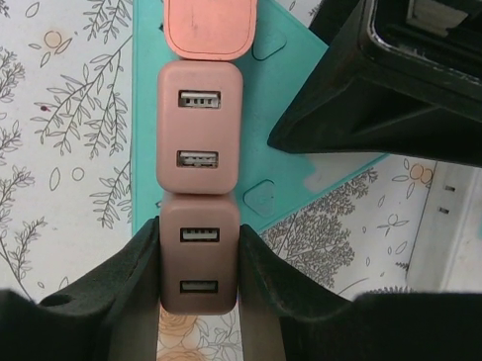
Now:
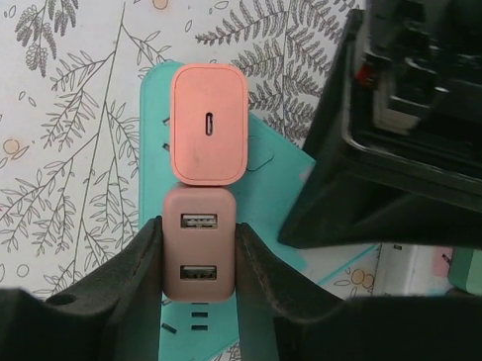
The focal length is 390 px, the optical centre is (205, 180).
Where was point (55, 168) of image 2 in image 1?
[102, 62]
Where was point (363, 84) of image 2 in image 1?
moved
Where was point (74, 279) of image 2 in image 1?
[131, 181]
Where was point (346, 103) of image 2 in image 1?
moved
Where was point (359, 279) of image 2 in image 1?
[418, 174]
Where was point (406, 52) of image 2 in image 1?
out of view
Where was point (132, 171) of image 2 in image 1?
hidden
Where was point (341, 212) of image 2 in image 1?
moved
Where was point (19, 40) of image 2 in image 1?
out of view
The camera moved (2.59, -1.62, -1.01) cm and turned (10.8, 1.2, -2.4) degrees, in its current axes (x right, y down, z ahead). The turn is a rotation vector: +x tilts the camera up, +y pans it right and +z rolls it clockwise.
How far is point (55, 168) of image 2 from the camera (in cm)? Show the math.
In image 1: (102, 62)
Lens distortion: small
Corrected for the turn = (102, 62) rotated by (-10.8, -1.2, 2.4) degrees = (101, 134)
Shift in x = 101 - 55 = 46 px
Pixels from centre = 101 - 205 = -104 px
Depth = (focal length * move right - pixels from centre * move ahead) / shift = (390 * 2.59 - (-104) * (-1.01)) / 46 = (1010.1 - 105.04) / 46 = 905.06 / 46 = 19.7 cm
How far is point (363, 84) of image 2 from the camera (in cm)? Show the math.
In image 1: it moved, so can't triangulate
Estimated depth ~ 11.8 cm
